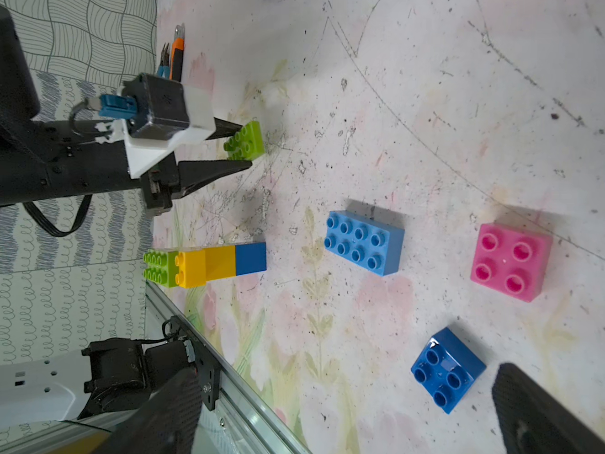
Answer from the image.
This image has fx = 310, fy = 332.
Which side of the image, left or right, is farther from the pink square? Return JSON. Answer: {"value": "left"}
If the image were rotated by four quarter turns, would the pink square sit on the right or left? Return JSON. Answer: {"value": "right"}
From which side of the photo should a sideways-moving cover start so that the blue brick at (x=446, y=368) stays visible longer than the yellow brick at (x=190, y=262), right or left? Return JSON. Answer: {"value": "left"}
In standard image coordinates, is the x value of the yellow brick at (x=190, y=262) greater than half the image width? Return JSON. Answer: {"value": "no"}
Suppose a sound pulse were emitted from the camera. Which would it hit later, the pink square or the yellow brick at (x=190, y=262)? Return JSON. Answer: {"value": "the yellow brick"}
